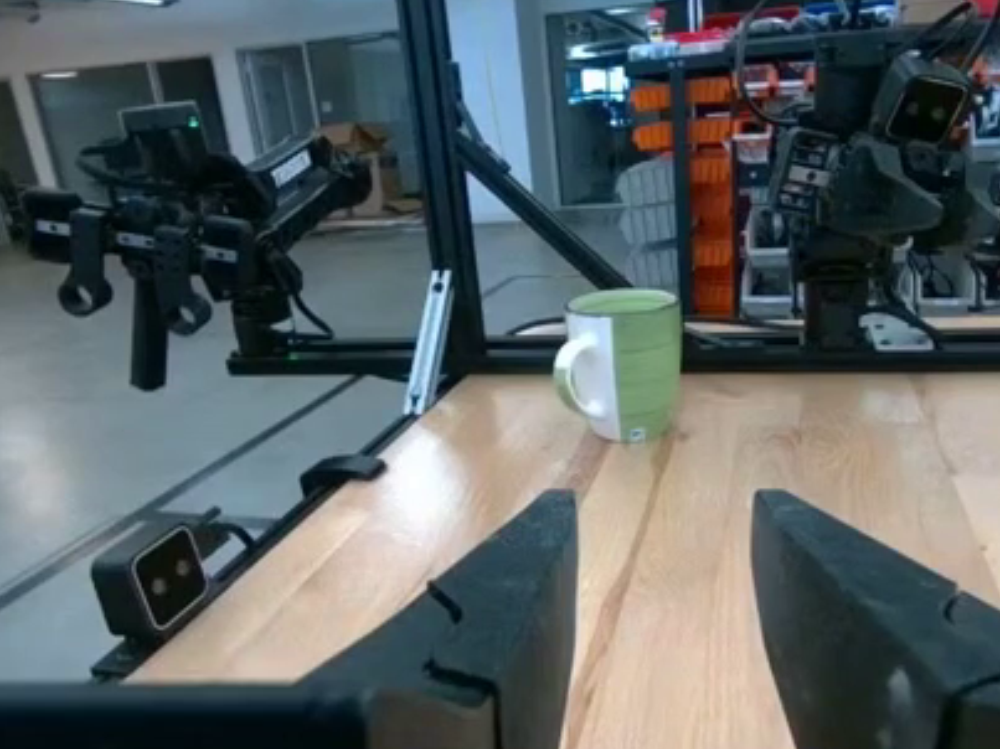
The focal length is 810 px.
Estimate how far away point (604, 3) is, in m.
5.068
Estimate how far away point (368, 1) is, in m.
5.223
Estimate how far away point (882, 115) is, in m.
0.556
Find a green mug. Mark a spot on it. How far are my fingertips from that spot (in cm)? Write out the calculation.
Where the fingertips would meet: at (663, 523), depth ≈ 10.9 cm
Green mug: at (616, 368), depth ≈ 57.9 cm
Ahead = object depth - fingertip depth = 57.9 - 10.9 = 47.0 cm
Right of the fingertips ≈ 1.2 cm
Down from the fingertips ≈ -3.1 cm
Total distance = √(ahead² + right² + down²) = √(47.0² + 1.2² + (-3.1)²) = 47.1 cm
